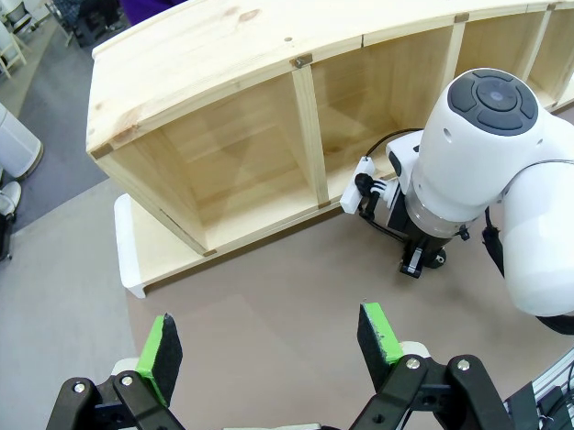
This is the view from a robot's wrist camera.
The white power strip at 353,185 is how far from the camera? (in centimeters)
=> 40.4 cm
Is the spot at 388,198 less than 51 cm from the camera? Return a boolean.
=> true
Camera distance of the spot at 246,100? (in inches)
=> 20.1 in
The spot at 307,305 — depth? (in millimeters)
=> 503 mm
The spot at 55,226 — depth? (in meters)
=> 1.277 m
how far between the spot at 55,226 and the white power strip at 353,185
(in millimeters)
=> 1443 mm
